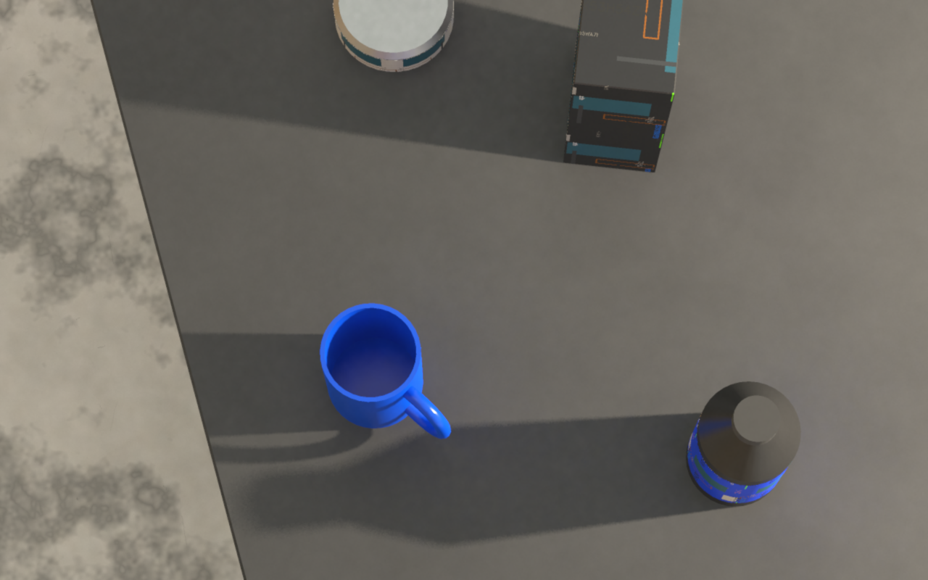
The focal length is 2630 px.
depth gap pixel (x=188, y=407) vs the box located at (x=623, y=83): 3ft
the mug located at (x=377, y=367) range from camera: 6ft
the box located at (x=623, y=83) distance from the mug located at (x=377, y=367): 1ft
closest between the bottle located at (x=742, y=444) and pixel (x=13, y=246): the bottle located at (x=742, y=444)
